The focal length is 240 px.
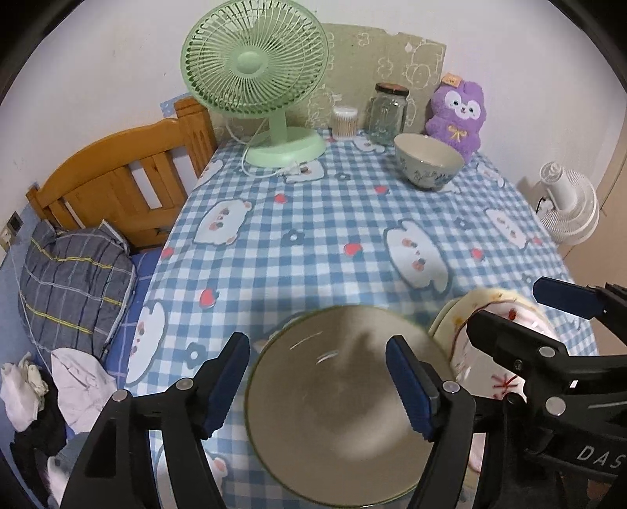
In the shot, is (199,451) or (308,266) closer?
(199,451)

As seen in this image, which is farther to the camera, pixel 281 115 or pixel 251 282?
pixel 281 115

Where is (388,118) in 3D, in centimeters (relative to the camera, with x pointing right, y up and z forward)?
(15.0, 32.3, 40.7)

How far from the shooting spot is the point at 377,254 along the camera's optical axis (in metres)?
0.29

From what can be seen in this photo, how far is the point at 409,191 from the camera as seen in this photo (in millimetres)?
369

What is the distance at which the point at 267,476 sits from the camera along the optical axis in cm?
15.2

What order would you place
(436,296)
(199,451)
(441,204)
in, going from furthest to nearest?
(441,204)
(436,296)
(199,451)

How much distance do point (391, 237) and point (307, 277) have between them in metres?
0.12

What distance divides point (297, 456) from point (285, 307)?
0.534 feet

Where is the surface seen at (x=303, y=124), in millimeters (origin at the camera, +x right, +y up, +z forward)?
(-32, 363, 504)

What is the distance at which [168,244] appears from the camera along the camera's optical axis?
0.31 meters

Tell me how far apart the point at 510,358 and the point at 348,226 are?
0.884 feet

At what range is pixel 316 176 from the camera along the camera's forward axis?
0.39 meters

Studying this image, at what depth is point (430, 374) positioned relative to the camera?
3.10 inches

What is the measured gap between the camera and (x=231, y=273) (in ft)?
0.90

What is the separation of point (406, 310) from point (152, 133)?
26.19 inches

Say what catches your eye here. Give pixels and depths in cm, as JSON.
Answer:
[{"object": "green-rimmed bowl", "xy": [341, 407], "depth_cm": 12.5}]

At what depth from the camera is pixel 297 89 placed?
0.923 feet
